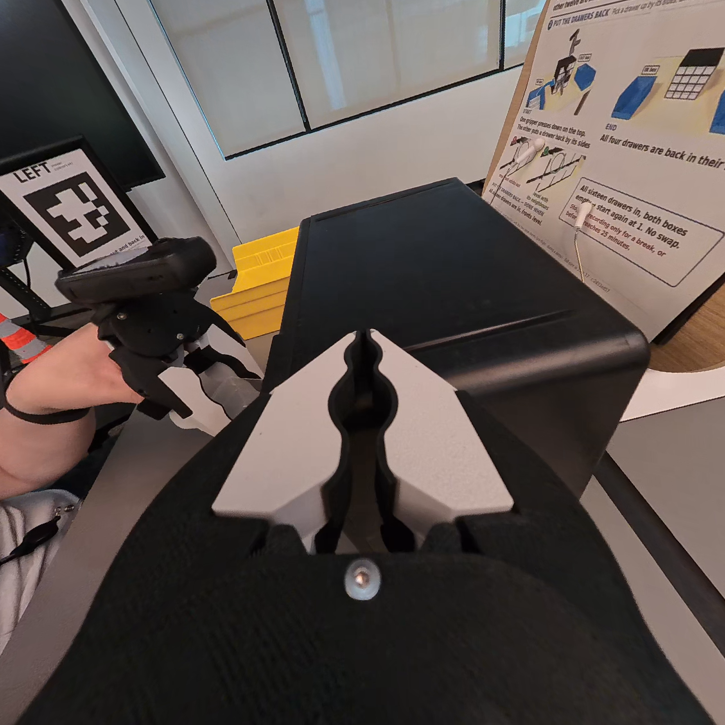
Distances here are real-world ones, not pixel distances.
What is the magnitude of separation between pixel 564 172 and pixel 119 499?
0.599 metres

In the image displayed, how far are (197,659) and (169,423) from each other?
0.509m

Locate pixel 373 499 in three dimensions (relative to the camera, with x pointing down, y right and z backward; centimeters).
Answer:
(7.4, 0.6, -17.1)

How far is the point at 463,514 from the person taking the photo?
6.3 cm

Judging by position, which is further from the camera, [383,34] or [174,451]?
[383,34]

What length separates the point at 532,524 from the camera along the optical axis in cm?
6.1

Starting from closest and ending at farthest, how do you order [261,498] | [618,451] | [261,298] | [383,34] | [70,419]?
[261,498] → [618,451] → [70,419] → [261,298] → [383,34]

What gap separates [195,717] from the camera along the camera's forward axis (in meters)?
0.039

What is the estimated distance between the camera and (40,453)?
352 mm

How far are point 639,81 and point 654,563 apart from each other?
342mm

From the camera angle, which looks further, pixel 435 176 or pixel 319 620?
pixel 435 176

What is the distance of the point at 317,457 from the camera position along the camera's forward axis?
0.248 ft

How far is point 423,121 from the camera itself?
245.4 cm

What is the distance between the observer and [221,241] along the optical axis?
261.9cm

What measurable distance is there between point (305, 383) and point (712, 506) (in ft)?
1.132

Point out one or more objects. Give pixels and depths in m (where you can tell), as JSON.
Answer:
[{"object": "drawer", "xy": [235, 390], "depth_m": 0.331}, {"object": "yellow bin", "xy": [260, 280]}, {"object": "marker sign", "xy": [73, 212], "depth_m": 0.790}, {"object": "instruction board", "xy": [642, 147], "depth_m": 0.209}]

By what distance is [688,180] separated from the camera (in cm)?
18.2

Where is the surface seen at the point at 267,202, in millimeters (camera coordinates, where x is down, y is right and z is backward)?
(-1369, -816, -2695)
